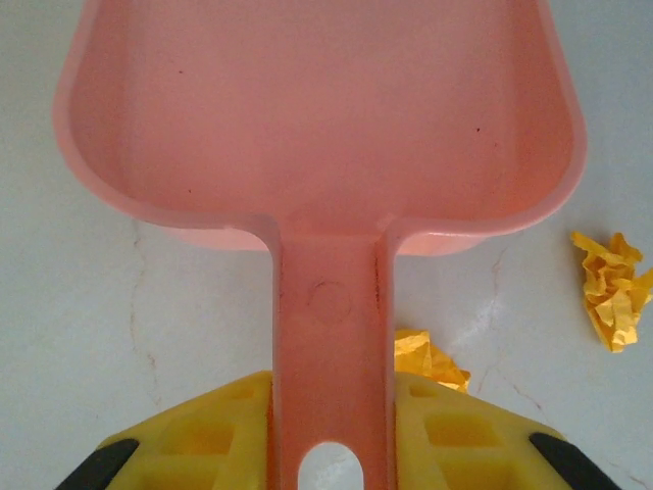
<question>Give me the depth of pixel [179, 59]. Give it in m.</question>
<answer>The camera is 0.137 metres from pixel [179, 59].</answer>
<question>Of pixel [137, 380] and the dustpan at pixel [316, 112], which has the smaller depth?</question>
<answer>The dustpan at pixel [316, 112] is nearer.</answer>
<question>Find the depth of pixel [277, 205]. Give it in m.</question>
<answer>That's 0.131 metres.</answer>
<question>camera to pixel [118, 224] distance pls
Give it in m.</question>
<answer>0.169 metres or so.</answer>
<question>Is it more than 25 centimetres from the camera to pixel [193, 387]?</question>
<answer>No.</answer>
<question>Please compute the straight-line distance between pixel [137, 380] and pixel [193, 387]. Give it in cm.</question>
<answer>Approximately 2.4 centimetres.</answer>
